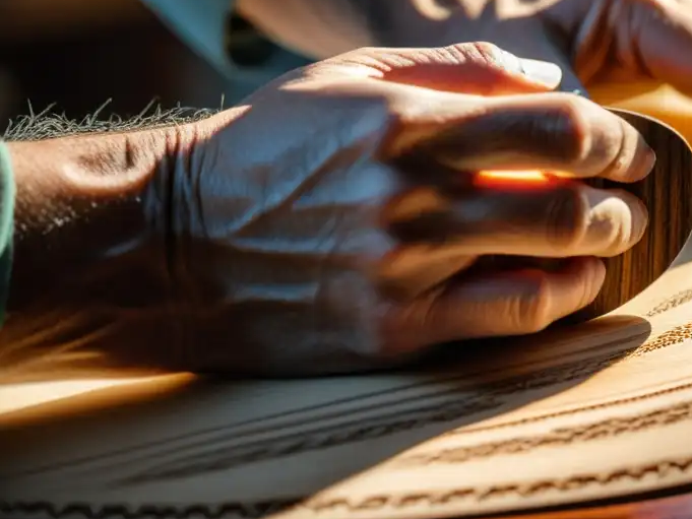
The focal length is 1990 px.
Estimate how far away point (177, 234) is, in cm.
62.4
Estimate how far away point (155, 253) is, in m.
0.622
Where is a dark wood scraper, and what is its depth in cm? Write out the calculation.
Location: (663, 212)
Edge pixels: (613, 310), (678, 133)
Apparent size = √((678 − 613)² + (310 − 133)²) = 189 px
Actual size ≈ 6.2 cm
Depth = focal length × actual size / apparent size = 1990 × 6.2 / 189 = 65.3 cm
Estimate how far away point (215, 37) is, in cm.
89.7
